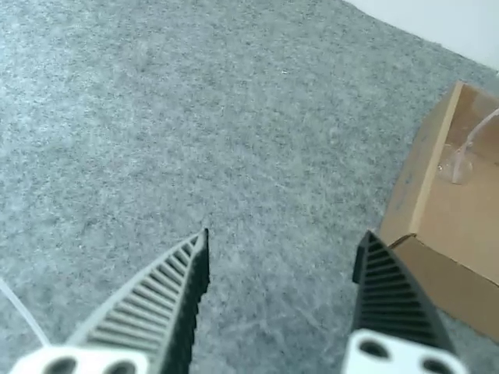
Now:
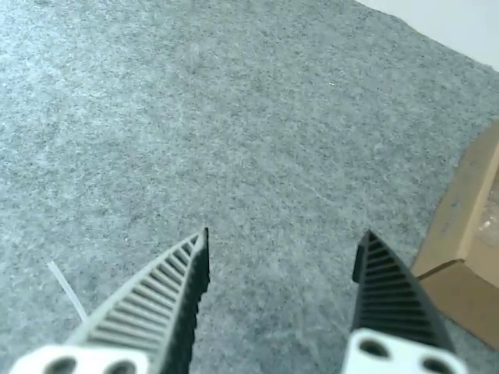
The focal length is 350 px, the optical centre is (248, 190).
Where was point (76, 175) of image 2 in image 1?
[24, 185]
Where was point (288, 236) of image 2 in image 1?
[248, 227]
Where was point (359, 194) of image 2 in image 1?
[317, 179]
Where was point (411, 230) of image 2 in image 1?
[369, 210]
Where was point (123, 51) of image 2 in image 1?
[67, 54]
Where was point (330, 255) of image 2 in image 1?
[292, 242]
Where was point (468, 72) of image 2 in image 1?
[419, 51]
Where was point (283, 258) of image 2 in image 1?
[244, 250]
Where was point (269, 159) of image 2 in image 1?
[225, 152]
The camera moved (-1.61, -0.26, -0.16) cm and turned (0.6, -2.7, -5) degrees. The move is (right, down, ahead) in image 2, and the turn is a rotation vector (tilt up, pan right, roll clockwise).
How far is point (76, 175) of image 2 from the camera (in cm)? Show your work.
Match in image 1: (24, 185)
Lens distortion: small
Without the rotation = (24, 185) rotated by (-0.6, 2.7, 5) degrees = (48, 171)
Disparity in x = 48 - 76 = -28 px
Pixels from centre = 48 - 248 = -200 px
Depth = (focal length · move right - pixels from centre · move ahead) / disparity = (350 · (-1.61) - (-200) · (-0.16)) / (-28) = (-563.5 - 32) / (-28) = -595.5 / (-28) = 21.3 cm
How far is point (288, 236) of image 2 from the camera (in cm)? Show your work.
Match in image 1: (248, 227)
Lens distortion: small
Without the rotation = (248, 227) rotated by (-0.6, 2.7, 5) degrees = (261, 231)
Disparity in x = 261 - 288 = -27 px
Pixels from centre = 261 - 248 = 13 px
Depth = (focal length · move right - pixels from centre · move ahead) / disparity = (350 · (-1.61) - 13 · (-0.16)) / (-27) = (-563.5 - (-2.08)) / (-27) = -561.42 / (-27) = 20.8 cm
